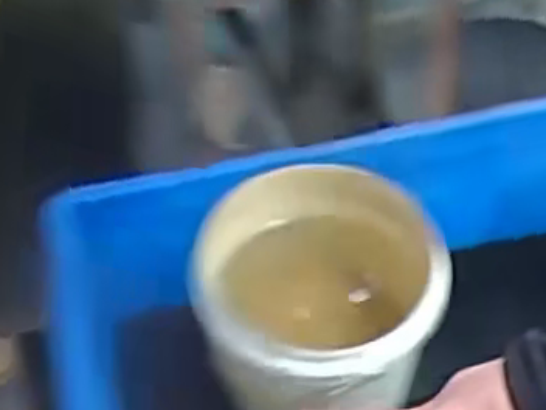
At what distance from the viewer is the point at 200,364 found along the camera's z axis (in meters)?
0.681

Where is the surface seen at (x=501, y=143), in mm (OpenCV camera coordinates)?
(178, -47, 760)

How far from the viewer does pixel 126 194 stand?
69.3cm

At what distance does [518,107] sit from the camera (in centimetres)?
74.6

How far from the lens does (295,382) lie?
60.1cm

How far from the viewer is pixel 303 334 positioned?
2.423ft

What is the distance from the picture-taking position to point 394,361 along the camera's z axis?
1.966 ft

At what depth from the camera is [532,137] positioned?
753mm

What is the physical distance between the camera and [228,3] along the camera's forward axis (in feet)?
4.503

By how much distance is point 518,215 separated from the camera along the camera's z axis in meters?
0.801
